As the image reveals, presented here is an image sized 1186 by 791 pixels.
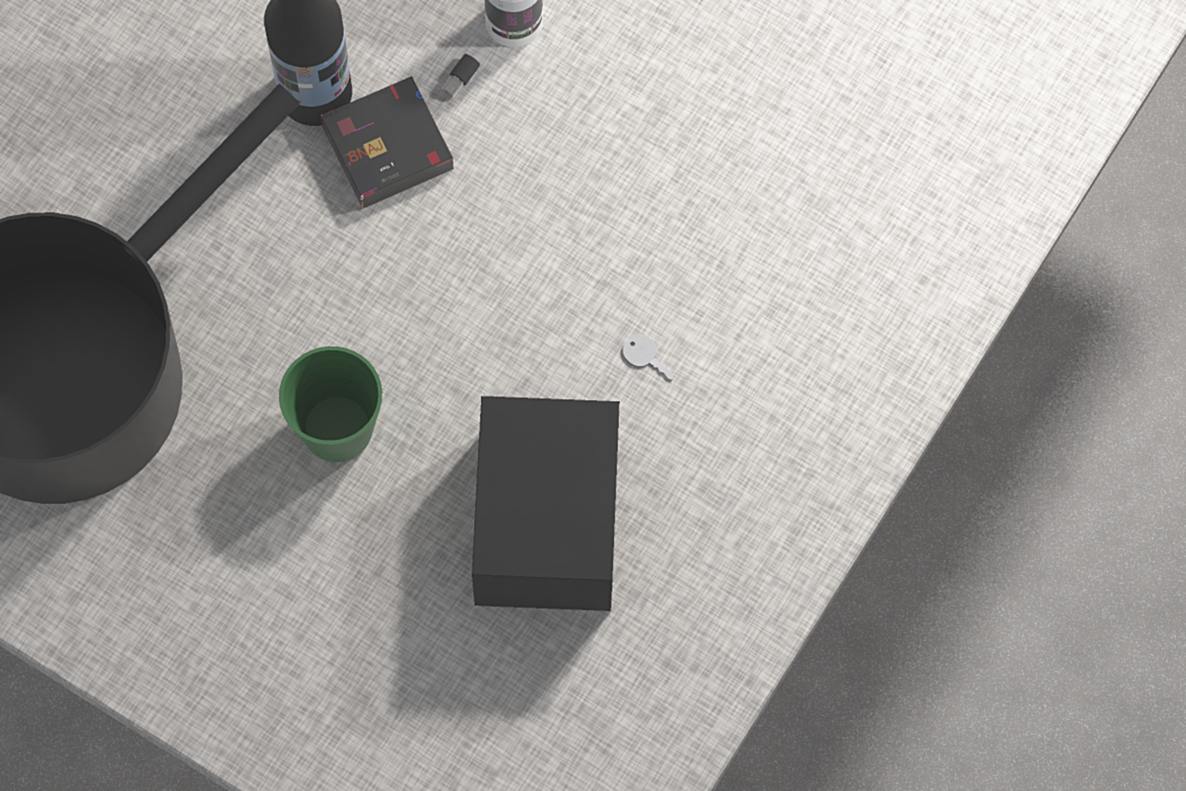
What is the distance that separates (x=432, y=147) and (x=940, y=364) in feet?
1.432

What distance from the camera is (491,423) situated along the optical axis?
253.3 cm

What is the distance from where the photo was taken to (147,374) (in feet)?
8.638

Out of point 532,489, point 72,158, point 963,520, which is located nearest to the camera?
point 532,489

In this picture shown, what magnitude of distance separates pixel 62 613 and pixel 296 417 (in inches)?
9.17

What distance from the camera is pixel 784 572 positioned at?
2.591m

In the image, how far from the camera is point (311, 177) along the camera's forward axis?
2691mm

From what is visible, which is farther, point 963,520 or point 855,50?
point 963,520

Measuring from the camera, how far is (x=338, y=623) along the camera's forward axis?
257.5 cm

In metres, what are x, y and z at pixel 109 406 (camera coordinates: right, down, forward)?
(-0.376, 0.008, 2.624)

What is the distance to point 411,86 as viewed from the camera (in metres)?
2.688

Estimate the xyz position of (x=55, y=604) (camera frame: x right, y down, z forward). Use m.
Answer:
(-0.411, 0.160, 2.578)

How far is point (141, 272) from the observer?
8.456ft

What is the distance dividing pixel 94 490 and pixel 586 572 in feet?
1.291

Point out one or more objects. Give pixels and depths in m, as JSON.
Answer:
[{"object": "key", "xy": [643, 354], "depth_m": 2.642}, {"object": "box", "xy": [387, 142], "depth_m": 2.673}]

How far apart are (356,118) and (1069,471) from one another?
40.84 inches

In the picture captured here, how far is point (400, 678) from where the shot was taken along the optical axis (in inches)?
100.85

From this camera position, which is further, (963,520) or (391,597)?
(963,520)
